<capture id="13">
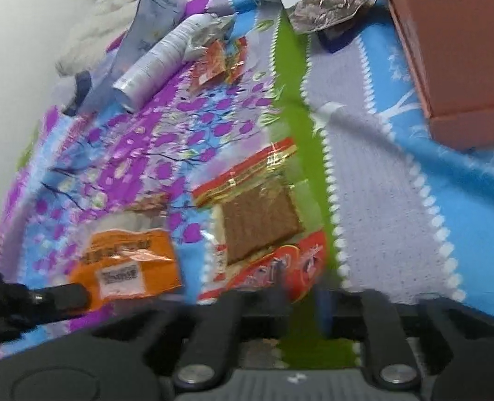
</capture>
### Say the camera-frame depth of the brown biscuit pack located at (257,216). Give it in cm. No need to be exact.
24

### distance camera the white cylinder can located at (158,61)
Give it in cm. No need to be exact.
49

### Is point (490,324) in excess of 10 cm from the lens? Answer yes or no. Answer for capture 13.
no

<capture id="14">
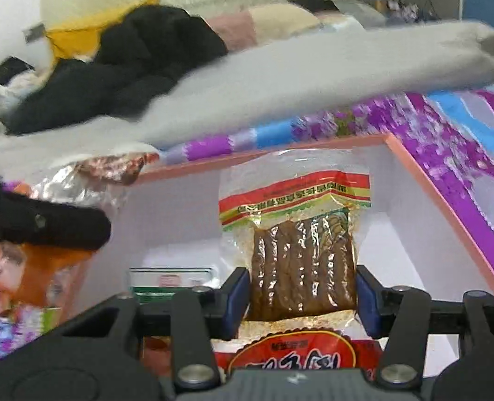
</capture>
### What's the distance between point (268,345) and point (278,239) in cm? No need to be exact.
5

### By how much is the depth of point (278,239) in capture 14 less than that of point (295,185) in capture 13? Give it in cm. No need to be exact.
9

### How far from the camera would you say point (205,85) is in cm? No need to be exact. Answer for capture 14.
79

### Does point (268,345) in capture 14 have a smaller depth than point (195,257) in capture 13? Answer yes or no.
yes

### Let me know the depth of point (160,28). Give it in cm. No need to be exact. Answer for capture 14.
83

